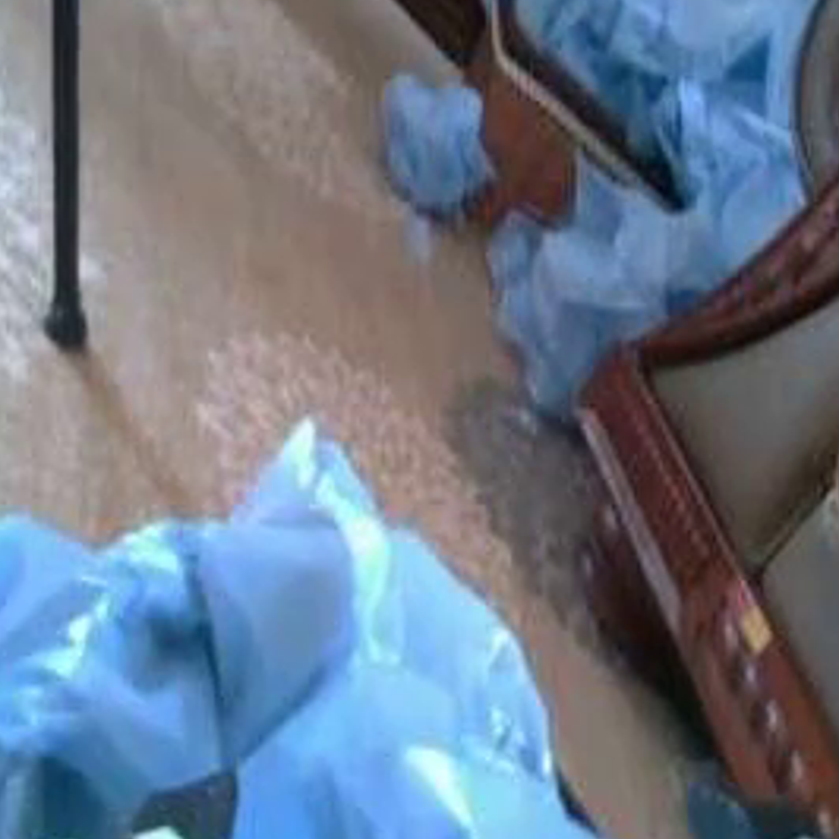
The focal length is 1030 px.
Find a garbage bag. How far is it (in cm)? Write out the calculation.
Location: (436, 162)
Opposite edges: (383, 146), (481, 146)
Apparent size = 481 - 383 = 98 px
Actual size: about 13.8 cm
Distance from the camera = focal length * actual size / apparent size = 1030 * 13.8 / 98 = 145.0 cm
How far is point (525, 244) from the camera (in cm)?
142.6
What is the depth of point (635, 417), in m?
1.015
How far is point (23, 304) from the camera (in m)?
0.771
